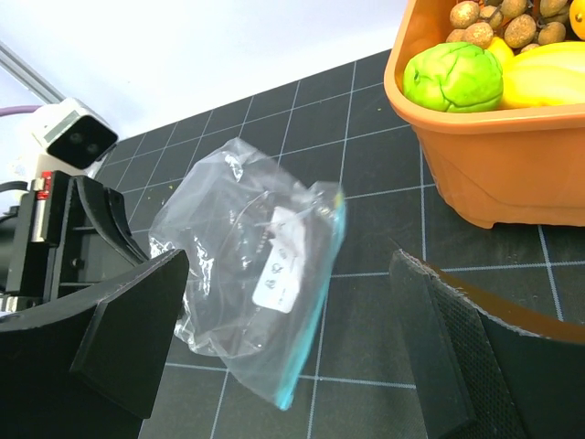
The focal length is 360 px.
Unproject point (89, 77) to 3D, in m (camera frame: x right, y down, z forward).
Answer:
(-0.448, -0.310, 0.775)

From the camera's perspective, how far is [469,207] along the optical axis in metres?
0.323

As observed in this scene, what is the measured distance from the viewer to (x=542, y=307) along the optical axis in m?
0.293

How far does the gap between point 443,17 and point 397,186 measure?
0.184 metres

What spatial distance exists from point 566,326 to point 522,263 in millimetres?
283

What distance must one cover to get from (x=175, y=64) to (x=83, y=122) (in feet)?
1.666

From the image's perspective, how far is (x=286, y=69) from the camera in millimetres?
664

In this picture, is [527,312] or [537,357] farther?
[527,312]

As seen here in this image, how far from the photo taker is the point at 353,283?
38.5cm

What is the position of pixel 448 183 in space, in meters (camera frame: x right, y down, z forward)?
(0.135, -0.031, 0.313)

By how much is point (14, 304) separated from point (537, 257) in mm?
398

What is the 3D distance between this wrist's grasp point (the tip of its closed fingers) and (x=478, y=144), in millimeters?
169

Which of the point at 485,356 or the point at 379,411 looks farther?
the point at 379,411

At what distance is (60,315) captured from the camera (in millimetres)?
77

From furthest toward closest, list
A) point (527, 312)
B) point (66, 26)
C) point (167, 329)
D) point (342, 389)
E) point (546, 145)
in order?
point (66, 26) → point (342, 389) → point (546, 145) → point (167, 329) → point (527, 312)

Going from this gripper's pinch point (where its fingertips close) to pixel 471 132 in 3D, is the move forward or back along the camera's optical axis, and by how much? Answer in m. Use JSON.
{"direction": "forward", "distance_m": 0.075}

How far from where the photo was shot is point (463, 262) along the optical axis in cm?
34.3

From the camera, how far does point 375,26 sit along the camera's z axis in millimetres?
572

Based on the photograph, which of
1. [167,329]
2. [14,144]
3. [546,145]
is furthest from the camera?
[14,144]

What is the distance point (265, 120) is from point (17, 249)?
47.6 centimetres

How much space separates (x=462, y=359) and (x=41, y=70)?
0.991 metres

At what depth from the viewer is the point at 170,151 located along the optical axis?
0.743 m

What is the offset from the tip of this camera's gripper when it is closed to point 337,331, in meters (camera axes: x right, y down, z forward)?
(0.047, 0.096, 0.214)

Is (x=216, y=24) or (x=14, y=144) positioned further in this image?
(x=14, y=144)

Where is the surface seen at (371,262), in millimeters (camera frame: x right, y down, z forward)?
(84, 47, 389)

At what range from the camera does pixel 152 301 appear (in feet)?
0.374

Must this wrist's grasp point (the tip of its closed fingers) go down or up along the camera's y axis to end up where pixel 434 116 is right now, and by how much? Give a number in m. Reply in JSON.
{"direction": "up", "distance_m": 0.086}
